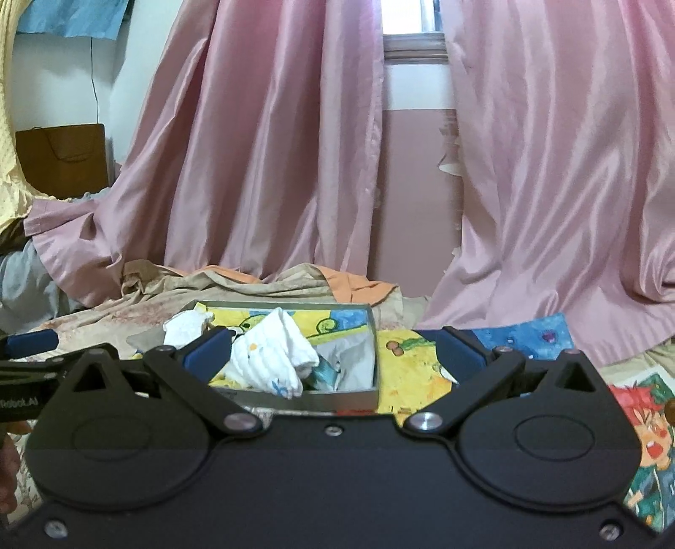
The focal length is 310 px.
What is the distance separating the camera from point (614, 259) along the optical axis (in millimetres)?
531

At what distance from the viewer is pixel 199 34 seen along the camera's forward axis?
0.535 m

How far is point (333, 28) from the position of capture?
573 millimetres

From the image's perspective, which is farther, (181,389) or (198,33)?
(198,33)

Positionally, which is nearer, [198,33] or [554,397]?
[554,397]

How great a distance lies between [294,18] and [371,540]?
837 millimetres

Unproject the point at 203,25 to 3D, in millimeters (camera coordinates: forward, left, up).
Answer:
(530, 337, 614)

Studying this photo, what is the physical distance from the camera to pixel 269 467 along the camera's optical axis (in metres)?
0.047

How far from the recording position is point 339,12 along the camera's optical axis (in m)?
0.562

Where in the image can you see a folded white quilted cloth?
[272, 356]

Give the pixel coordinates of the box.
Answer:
[337, 398]

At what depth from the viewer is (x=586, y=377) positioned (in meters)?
0.067

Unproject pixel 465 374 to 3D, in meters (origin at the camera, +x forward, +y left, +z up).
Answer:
(0.103, -0.044, -0.034)

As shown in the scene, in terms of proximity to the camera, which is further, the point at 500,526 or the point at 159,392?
the point at 159,392

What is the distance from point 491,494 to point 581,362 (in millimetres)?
60

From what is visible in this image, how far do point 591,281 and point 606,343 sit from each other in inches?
5.92

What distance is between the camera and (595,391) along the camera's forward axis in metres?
0.060

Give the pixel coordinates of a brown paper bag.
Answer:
(64, 158)

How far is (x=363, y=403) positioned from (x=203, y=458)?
1.481ft

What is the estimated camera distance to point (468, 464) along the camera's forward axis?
46 millimetres

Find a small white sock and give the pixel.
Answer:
(186, 329)

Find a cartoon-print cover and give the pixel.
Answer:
[642,430]
